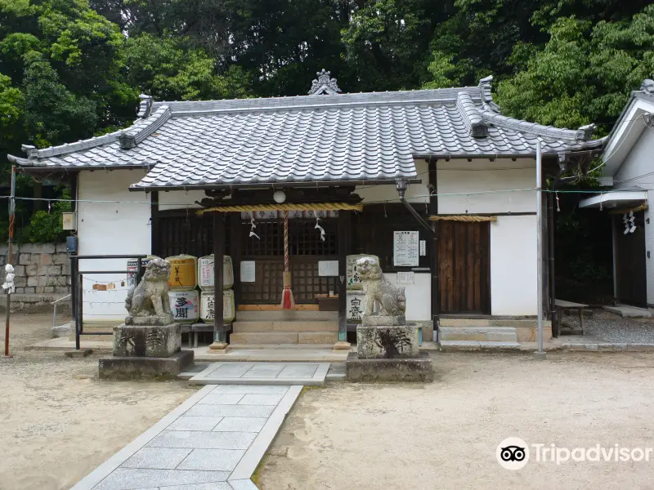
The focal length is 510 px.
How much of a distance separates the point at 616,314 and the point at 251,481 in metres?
14.5

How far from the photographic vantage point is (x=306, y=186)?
1009 cm

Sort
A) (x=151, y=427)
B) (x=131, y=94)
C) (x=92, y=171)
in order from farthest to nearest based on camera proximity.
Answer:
(x=131, y=94), (x=92, y=171), (x=151, y=427)

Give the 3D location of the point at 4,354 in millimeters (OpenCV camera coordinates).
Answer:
(-6838, 2331, 10689)

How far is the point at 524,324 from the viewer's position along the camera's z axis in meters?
11.0

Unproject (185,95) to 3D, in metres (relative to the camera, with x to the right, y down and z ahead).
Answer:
(-5.85, -6.15, 20.98)

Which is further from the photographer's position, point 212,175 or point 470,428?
point 212,175

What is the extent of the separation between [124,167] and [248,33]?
17452 millimetres

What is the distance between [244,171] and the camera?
33.3 feet

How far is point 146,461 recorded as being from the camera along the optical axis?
5.00m

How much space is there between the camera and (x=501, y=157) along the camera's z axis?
10474mm

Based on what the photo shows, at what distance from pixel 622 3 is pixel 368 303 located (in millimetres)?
17127

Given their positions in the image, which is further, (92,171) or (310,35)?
(310,35)

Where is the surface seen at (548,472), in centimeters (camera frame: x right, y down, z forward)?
(206, 212, 485)

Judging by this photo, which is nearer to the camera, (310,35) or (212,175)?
(212,175)

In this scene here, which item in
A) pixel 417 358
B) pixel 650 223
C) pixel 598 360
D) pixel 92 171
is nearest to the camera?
pixel 417 358

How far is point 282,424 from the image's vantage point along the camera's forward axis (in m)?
6.25

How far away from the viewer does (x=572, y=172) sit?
12726 millimetres

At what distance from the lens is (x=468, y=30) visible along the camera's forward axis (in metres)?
22.4

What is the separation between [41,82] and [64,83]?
1.93 m

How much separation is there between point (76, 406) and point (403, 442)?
179 inches

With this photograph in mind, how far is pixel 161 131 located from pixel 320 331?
7.03 m

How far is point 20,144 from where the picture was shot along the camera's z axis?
18.2 meters
